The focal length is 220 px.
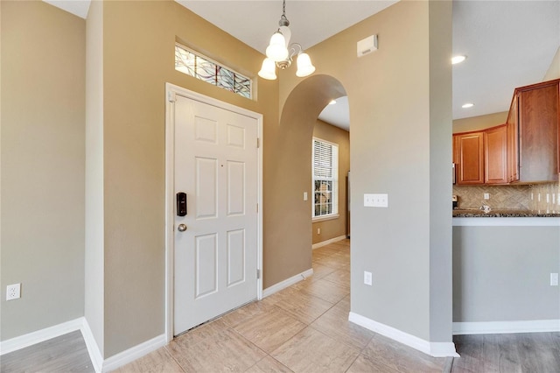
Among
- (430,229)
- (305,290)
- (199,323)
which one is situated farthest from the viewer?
(305,290)

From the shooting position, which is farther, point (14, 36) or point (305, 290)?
point (305, 290)

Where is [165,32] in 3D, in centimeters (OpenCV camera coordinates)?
(-95, -128, 187)

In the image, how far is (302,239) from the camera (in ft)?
10.4

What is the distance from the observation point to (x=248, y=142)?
245 cm

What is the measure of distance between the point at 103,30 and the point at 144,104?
53 cm

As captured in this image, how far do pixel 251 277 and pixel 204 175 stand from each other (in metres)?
1.25

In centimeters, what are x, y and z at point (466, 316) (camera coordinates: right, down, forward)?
(164, 114, 196)

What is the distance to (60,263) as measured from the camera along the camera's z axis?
1.97 m

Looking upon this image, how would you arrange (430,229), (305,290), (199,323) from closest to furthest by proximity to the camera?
(430,229) → (199,323) → (305,290)

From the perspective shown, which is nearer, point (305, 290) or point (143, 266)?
point (143, 266)

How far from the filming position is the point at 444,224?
1728mm

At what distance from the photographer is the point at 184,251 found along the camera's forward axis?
1.96 m

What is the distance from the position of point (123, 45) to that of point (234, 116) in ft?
3.28

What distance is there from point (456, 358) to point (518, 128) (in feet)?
7.81

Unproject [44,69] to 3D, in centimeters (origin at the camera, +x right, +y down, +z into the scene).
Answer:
(-201, -99, 191)

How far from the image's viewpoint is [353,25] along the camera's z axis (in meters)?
2.18

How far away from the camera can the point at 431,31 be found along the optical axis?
172 cm

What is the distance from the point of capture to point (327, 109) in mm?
4328

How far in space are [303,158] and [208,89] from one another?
1.53m

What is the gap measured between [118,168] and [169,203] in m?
0.44

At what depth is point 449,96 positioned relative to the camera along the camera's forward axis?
1.73 m
